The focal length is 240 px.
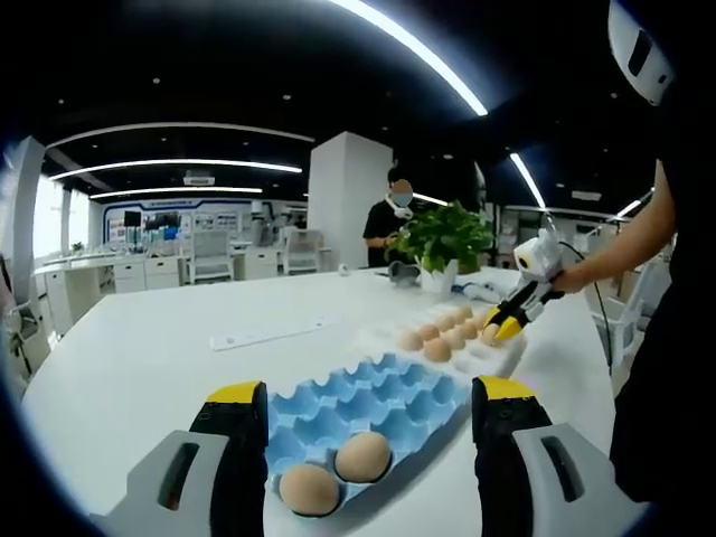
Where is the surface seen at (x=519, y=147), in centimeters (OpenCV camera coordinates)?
(254.5, -205.6, 291.1)

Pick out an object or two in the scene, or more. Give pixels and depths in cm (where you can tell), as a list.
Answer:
- blue egg tray [382,397]
- white tray [498,355]: 31.3 cm

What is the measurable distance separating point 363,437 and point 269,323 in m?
0.404

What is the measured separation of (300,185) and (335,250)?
332.7cm

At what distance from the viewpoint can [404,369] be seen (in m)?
0.294

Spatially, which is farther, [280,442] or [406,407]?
[406,407]

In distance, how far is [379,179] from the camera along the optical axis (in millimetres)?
3596

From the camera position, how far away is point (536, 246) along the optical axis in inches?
12.15

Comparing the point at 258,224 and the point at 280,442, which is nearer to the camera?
the point at 280,442

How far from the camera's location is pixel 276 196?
608.3cm

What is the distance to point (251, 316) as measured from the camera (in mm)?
526

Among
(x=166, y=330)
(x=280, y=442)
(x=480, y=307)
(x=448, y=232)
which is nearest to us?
(x=280, y=442)

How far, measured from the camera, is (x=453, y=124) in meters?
2.840

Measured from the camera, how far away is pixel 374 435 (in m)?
0.151

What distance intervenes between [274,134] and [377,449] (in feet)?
14.848

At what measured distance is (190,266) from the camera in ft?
6.232

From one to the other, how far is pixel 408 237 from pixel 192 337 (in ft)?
2.414

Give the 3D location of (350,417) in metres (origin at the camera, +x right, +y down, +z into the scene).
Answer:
(-0.015, 0.145, 0.204)
